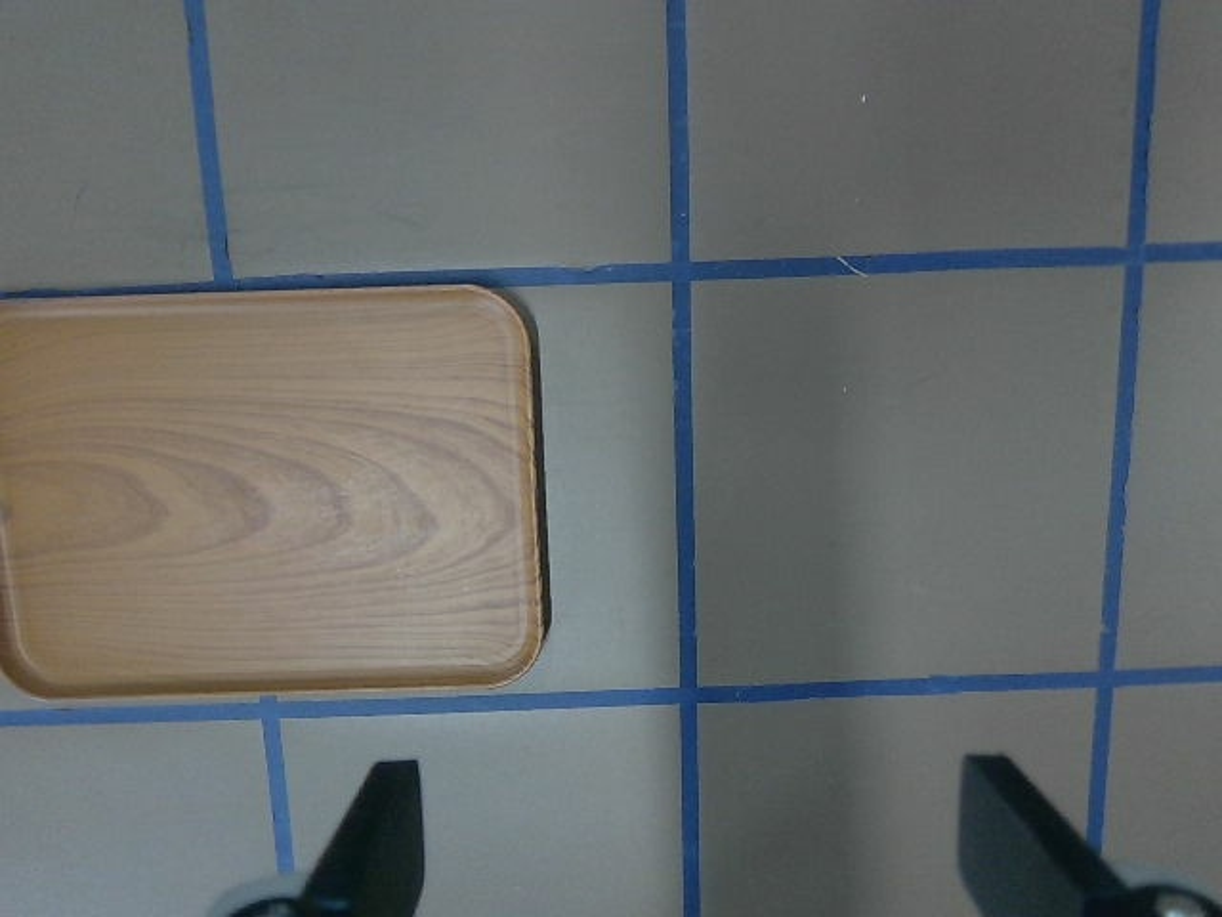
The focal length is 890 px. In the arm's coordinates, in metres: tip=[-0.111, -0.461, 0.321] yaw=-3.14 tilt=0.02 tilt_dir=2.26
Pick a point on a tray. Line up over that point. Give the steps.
Tray: pixel (270, 491)
Where the gripper would land: (635, 488)
Gap right in the image ≈ -0.202 m
Gap up in the image ≈ 0.002 m
Image right, in the arm's axes = (cos(yaw), sin(yaw)) = (cos(-3.14), sin(-3.14)) = (-1.000, -0.002)
Image up, in the arm's axes = (-sin(yaw), cos(yaw)) = (0.002, -1.000)
Move = gap right × image right + gap up × image up = -0.202 × (-1.000, -0.002) + 0.002 × (0.002, -1.000) = (0.202, -0.002) m
Goal = tip + move = (-0.111, -0.461) + (0.202, -0.002) = (0.091, -0.463) m
Distance to move = √(0.202² + (-0.002)²) = 0.202 m
Lined up before moving (within 0.02 m)? 0.202 ≥ 0.02, so no
